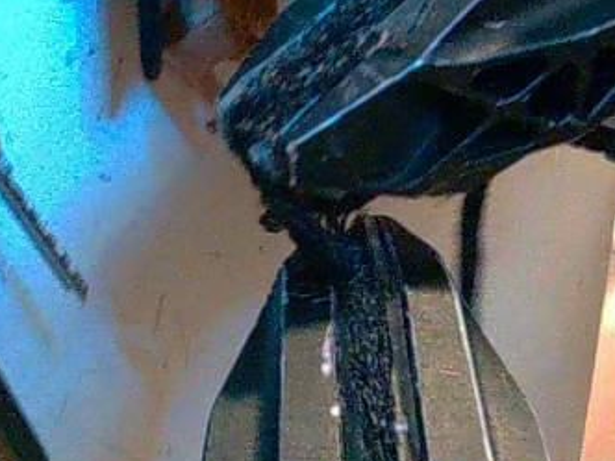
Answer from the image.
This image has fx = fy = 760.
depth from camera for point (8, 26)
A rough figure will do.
0.11 m
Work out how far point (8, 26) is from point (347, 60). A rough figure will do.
0.06 m
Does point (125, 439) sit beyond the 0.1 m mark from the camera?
Yes
